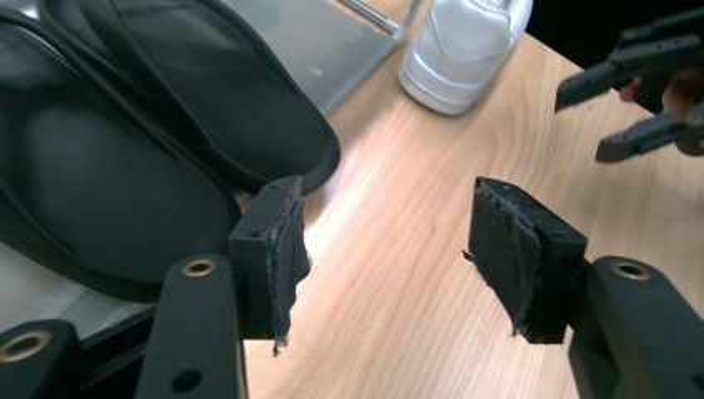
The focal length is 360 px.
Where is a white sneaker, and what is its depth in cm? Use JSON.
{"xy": [462, 45], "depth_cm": 29.2}
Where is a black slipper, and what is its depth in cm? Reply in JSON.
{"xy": [113, 210], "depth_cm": 20.3}
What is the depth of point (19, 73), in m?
0.228
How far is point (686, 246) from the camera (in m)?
0.354
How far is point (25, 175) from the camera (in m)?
0.199
